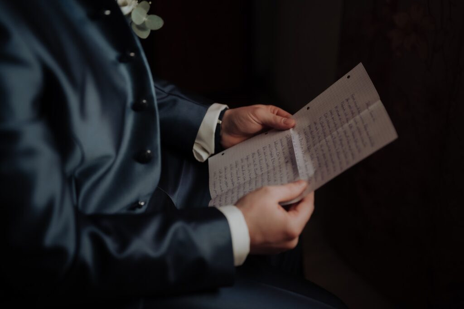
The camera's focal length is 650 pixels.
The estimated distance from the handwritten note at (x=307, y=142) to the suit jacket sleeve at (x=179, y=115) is 25.8 centimeters.
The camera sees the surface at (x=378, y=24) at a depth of 121.7 centimeters.
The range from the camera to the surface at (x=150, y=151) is 91.9 centimeters.
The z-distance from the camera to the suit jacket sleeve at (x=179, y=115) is 109.1 centimeters.
